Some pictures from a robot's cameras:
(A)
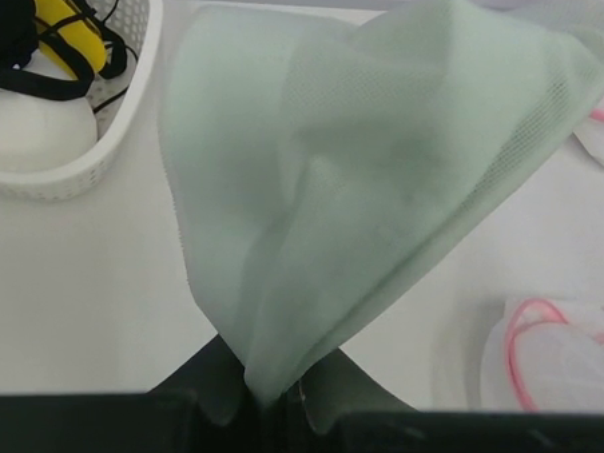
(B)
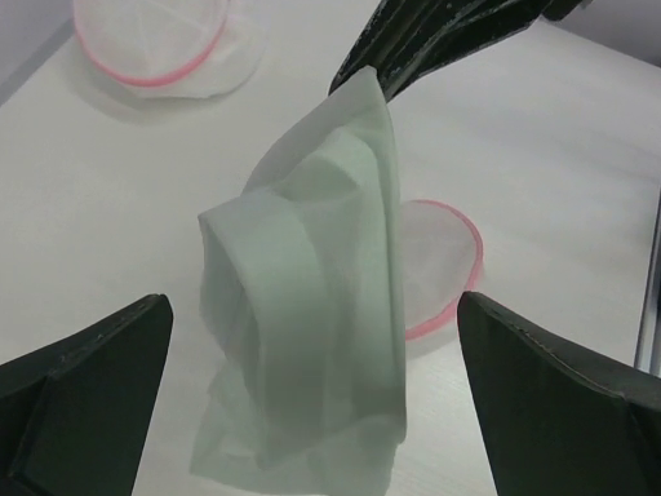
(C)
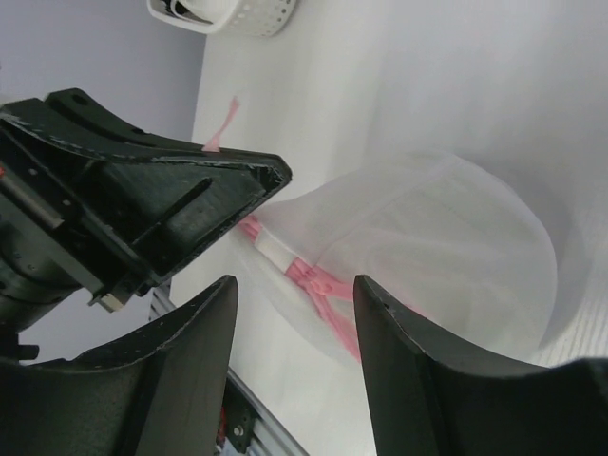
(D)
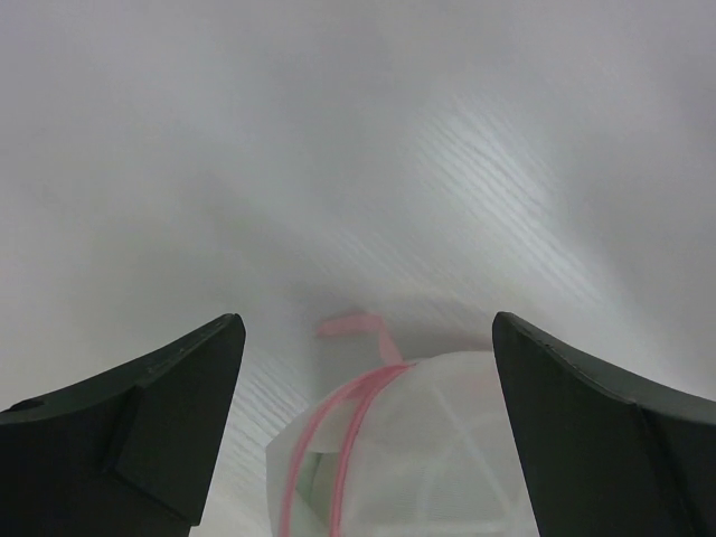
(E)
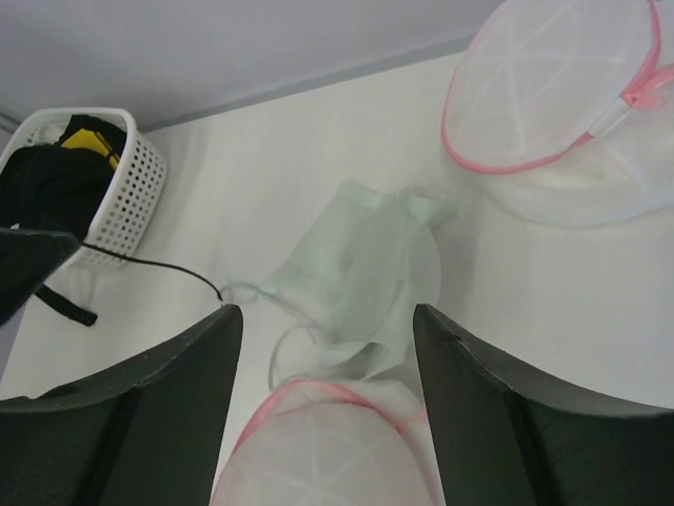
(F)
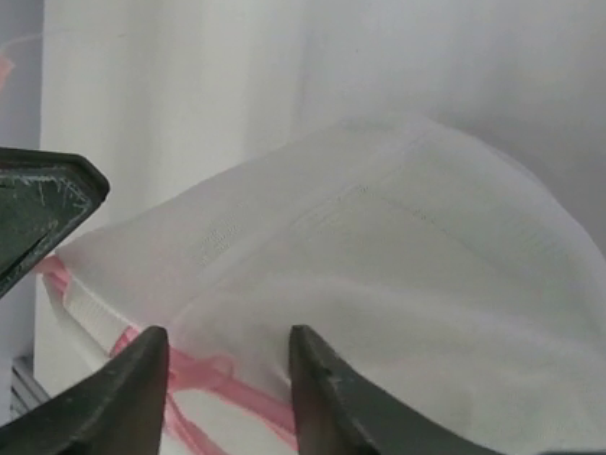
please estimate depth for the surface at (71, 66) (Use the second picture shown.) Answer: 55.6 centimeters
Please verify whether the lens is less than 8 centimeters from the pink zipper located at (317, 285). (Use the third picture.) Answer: No
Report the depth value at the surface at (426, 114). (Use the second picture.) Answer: 59.5 centimeters
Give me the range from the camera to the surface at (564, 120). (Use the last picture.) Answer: 22.4 centimeters
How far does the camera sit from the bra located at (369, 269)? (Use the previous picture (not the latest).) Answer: 40.4 centimeters
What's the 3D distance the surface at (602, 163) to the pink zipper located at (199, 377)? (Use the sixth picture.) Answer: 16.5 centimeters
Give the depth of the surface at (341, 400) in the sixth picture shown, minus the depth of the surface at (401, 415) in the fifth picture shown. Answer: -23.3 centimeters
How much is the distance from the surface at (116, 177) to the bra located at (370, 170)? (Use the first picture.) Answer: 42.1 centimeters
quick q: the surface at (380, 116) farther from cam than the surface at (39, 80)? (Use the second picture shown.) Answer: No
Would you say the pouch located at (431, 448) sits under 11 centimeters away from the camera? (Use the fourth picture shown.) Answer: No
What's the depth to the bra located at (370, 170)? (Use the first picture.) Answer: 8.3 centimeters
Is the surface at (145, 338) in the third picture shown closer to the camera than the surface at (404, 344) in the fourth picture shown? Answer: Yes
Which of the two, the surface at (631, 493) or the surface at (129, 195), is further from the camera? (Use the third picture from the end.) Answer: The surface at (129, 195)
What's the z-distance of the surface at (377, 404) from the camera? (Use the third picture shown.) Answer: 10.6 centimeters
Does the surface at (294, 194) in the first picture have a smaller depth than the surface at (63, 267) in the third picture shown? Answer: Yes
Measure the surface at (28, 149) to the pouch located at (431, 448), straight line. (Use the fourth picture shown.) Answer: 25.2 centimeters
